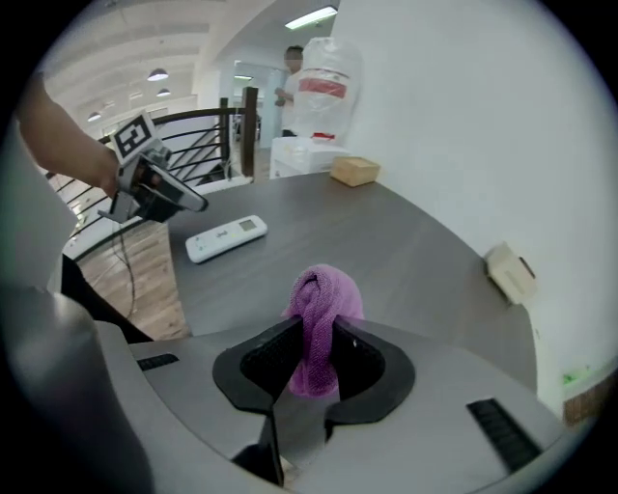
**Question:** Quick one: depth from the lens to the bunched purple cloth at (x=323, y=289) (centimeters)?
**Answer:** 9.7 cm

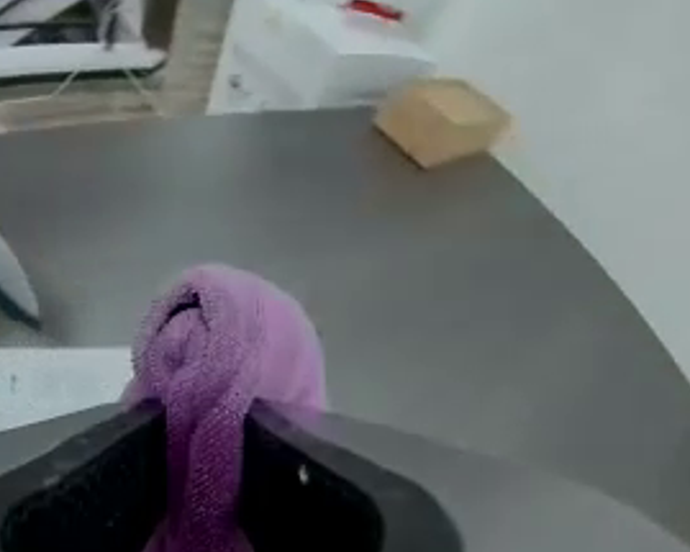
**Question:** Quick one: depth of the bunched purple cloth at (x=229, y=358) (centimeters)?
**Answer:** 9.7 cm

